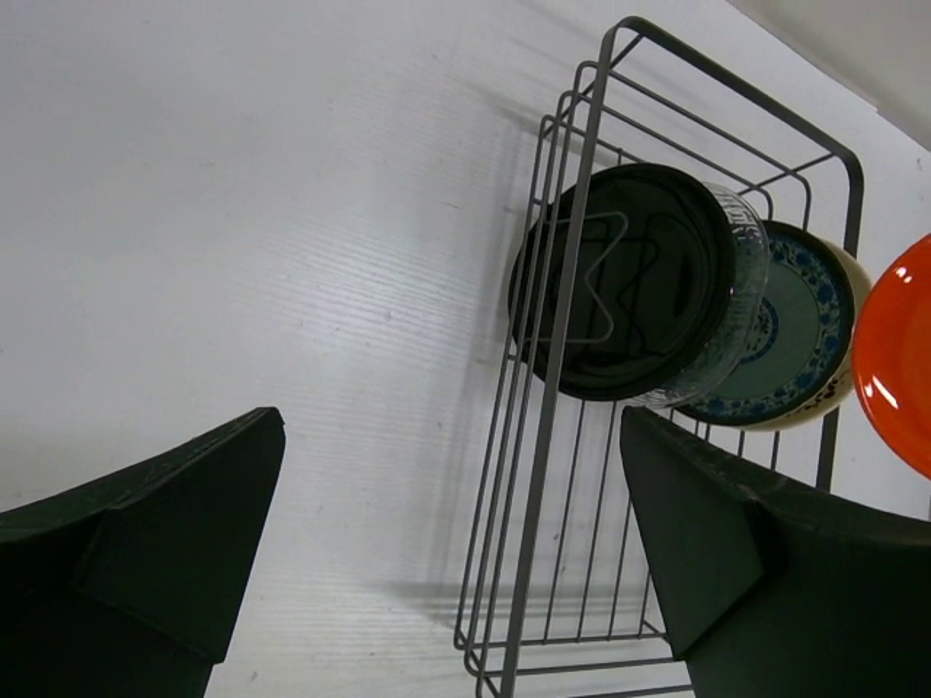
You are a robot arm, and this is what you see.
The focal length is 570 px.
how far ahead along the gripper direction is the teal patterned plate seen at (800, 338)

168 millimetres.

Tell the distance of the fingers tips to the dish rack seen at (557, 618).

341 millimetres.

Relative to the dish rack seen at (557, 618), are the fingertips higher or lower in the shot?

Higher.

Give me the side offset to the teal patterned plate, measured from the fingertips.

Right: 230 millimetres.

